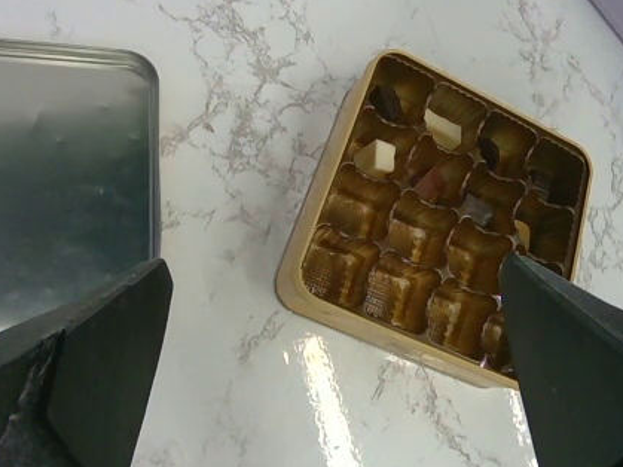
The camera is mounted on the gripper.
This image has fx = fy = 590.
1. I'd like to know the distance between the square gold gridded tray at (296, 265) and the dark brown chocolate at (489, 152).
1: 185 mm 2: 110 mm
1
2. How far does the dark brown chocolate at (489, 152) lie from the point of view of this shot?
1: 301 mm 2: 425 mm 3: 213 mm
2
3. Taking 500 mm as the threshold, is the small cream-white chocolate at (378, 156) beyond it from the camera?
1: No 2: Yes
1
4. What's the distance from my viewpoint to the square gold gridded tray at (296, 265)?
1: 333 mm 2: 195 mm 3: 114 mm
1
5. Depth to the surface at (495, 127), please.
1: 271 mm 2: 177 mm 3: 413 mm
3
6. Checking: how far is the surface at (222, 252) from my camera right now?
1: 247 mm 2: 161 mm 3: 105 mm 4: 379 mm
4
